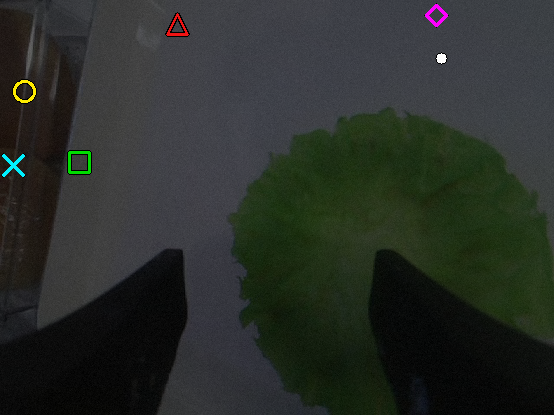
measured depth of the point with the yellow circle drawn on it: 242 mm.
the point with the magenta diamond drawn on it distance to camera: 172 mm.
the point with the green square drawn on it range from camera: 255 mm.
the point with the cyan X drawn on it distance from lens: 246 mm.
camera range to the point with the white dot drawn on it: 170 mm.
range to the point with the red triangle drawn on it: 244 mm.
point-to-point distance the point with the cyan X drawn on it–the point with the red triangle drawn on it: 125 mm.
